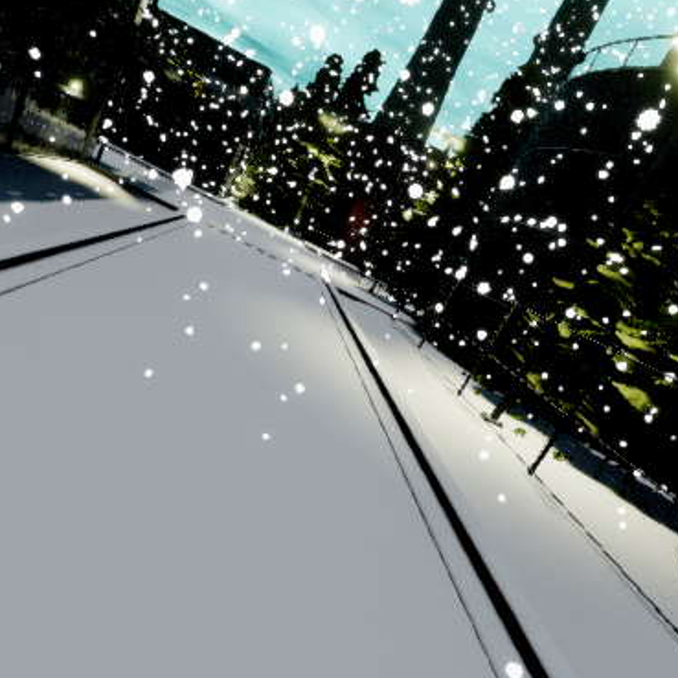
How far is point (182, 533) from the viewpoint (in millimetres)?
4886

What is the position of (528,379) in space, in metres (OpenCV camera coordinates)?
(6.04, 1.42, 19.87)

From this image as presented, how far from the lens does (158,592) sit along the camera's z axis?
407 centimetres

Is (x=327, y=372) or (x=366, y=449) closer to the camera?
(x=366, y=449)

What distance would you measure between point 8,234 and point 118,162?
98.1ft

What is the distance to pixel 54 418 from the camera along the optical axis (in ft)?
18.3

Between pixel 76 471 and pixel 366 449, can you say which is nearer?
pixel 76 471

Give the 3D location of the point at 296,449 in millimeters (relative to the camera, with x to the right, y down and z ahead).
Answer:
(-612, 1557, 8047)

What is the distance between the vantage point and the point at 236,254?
24.3 meters

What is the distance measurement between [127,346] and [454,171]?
29348 millimetres

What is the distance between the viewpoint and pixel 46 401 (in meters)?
5.79

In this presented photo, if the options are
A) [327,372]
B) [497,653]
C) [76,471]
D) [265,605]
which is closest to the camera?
[265,605]

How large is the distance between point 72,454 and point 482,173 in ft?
112

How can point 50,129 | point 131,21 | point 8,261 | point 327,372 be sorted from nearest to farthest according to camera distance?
point 8,261 < point 327,372 < point 131,21 < point 50,129

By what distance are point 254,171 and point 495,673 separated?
56.1 m

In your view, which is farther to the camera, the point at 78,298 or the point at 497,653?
the point at 78,298

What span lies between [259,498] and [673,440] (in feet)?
46.2

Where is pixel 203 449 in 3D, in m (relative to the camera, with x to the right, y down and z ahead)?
(-1.59, 1.29, 6.60)

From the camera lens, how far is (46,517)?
13.8ft

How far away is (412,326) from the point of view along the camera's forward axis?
30.3m

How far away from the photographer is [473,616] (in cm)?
606

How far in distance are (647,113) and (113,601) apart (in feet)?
19.1

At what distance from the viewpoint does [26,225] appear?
12943 mm
